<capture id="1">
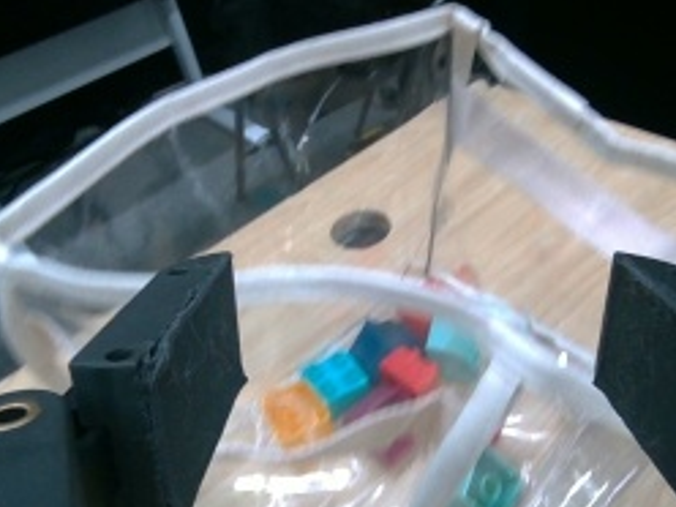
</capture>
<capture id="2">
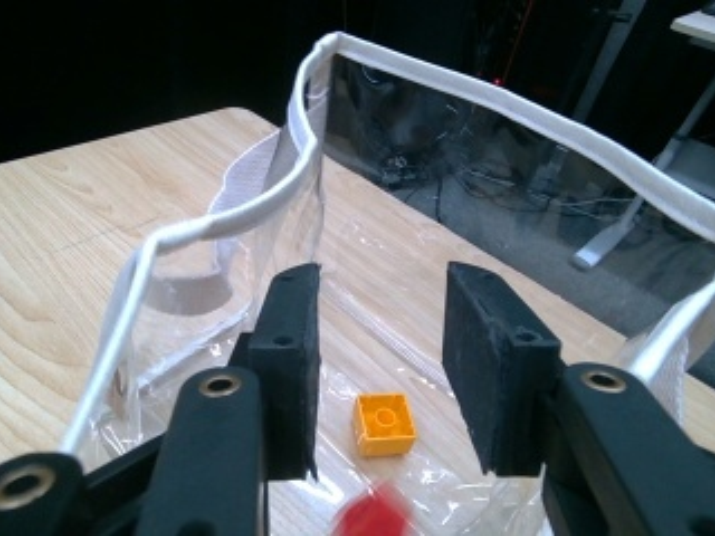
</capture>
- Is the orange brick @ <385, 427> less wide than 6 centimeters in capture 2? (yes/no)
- Yes
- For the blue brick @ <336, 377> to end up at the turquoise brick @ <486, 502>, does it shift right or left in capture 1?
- Right
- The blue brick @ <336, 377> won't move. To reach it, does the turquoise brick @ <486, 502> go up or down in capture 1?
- Up
